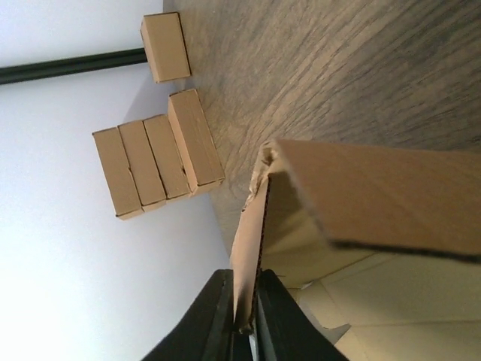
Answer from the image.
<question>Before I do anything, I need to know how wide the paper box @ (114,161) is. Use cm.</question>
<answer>Roughly 5.0 centimetres</answer>
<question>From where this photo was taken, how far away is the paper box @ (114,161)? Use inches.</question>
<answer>Roughly 23.6 inches</answer>
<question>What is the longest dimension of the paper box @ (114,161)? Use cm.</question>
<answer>Roughly 18.7 centimetres</answer>
